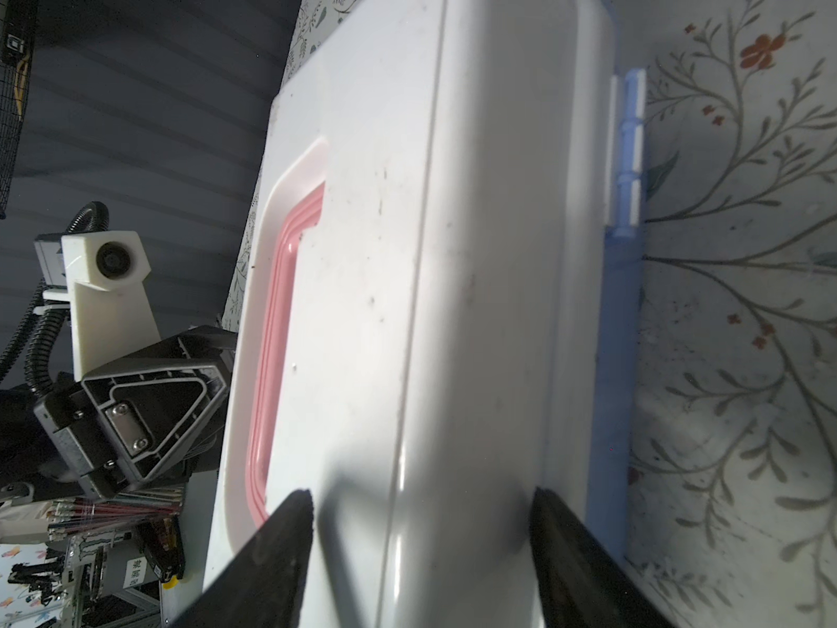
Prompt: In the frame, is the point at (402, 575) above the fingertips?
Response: no

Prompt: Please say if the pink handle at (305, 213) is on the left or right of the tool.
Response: left

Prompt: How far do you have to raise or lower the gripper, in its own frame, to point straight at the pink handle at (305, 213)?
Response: up by 5.6 cm

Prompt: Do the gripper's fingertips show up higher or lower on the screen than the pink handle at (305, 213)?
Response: lower

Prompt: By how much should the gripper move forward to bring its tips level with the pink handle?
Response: approx. 7.8 cm

